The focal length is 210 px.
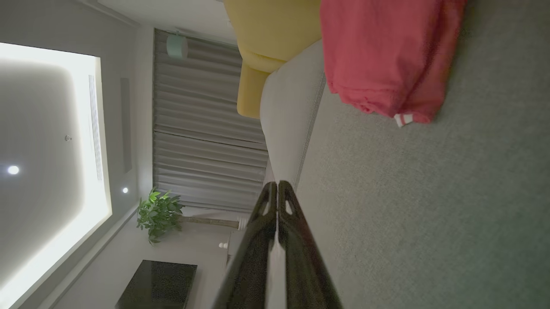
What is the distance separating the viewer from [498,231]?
0.327ft

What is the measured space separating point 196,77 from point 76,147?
6.191 ft

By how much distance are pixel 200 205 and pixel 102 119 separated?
216.3 cm

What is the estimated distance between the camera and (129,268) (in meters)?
2.685

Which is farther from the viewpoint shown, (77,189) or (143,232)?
(143,232)

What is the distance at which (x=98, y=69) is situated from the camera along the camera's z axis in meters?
2.448

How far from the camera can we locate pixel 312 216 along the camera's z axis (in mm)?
312

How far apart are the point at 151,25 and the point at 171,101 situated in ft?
3.500

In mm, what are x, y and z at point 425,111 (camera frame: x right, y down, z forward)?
(100, -40, 139)

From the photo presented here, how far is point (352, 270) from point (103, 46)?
3510 millimetres

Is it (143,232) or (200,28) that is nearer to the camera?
(200,28)

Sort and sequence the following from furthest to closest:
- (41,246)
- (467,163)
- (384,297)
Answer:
(41,246), (384,297), (467,163)

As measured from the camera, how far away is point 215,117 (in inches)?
142.32

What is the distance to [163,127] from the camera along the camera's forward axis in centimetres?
359.8

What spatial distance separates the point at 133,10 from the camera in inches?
85.95

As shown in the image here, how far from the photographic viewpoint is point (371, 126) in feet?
0.667

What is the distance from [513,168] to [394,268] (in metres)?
0.098

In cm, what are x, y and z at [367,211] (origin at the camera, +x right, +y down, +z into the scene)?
(8.3, 3.6, 19.3)

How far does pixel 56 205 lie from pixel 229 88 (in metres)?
2.723

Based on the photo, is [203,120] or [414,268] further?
[203,120]

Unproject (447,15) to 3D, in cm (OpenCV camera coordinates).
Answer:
(10.4, -9.5, 12.2)

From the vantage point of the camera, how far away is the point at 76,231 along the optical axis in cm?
260.6

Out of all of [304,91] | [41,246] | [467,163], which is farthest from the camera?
[41,246]
